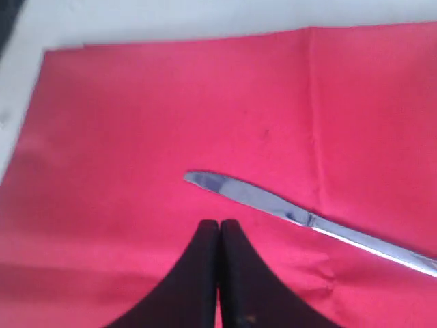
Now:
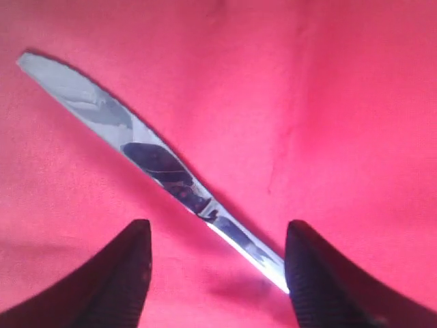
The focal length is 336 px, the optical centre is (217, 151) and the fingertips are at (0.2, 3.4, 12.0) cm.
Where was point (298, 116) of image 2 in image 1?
[322, 178]
